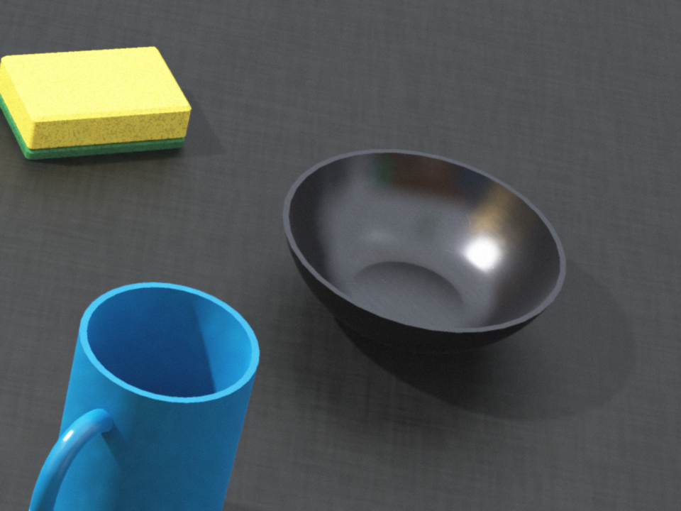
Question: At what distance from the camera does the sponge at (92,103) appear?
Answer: The depth is 4.5 ft.

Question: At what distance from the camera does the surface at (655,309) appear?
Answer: The depth is 4.5 ft.

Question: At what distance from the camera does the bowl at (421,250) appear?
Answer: The depth is 4.5 ft.

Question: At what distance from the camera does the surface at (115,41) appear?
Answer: The depth is 4.8 ft.

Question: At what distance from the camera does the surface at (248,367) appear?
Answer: The depth is 3.6 ft.

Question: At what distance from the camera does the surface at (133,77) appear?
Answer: The depth is 4.6 ft.

